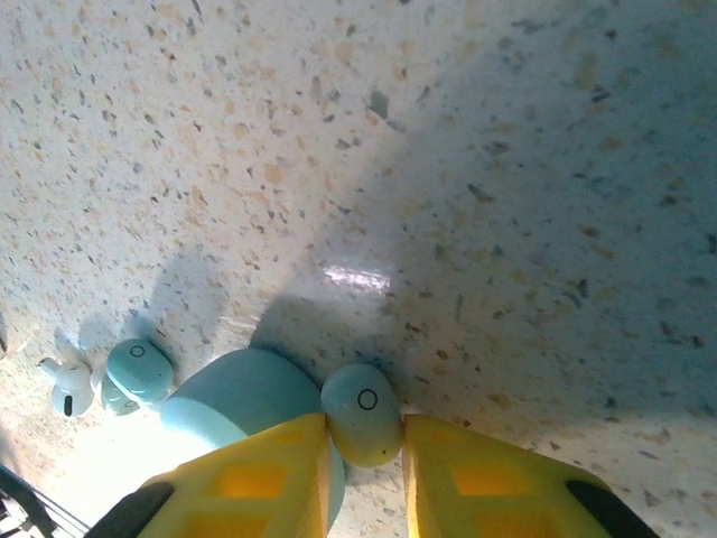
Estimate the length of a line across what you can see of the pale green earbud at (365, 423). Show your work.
Real size ~ 2.1 cm
Edges: (347, 366), (380, 466)
Size in pixels = sqrt((380 - 347)**2 + (466 - 366)**2) = 105 px
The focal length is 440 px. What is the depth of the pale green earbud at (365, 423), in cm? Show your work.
Depth = focal length * real size / size in pixels = 440 * 2.1 / 105 = 8.8 cm
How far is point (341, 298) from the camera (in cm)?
9.2
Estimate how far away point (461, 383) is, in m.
0.087
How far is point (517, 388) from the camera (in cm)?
8.1
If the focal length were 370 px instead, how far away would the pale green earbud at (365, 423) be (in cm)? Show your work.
Depth = focal length * real size / size in pixels = 370 * 2.1 / 105 = 7.4 cm
